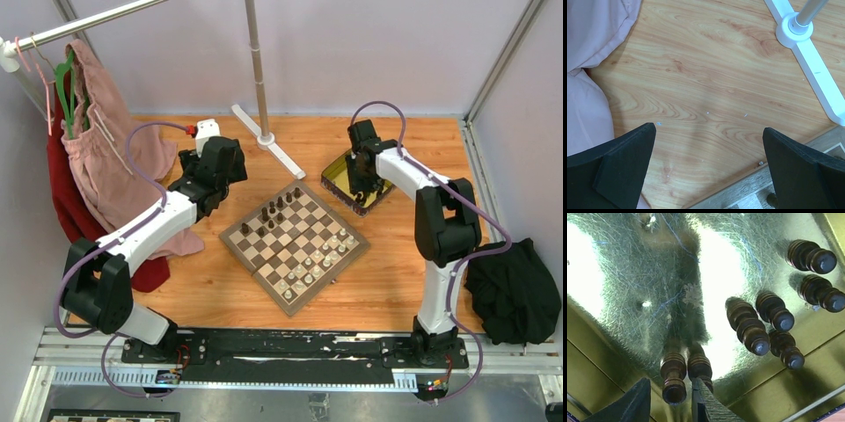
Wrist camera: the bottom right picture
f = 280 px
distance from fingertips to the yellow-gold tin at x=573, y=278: 79 mm.
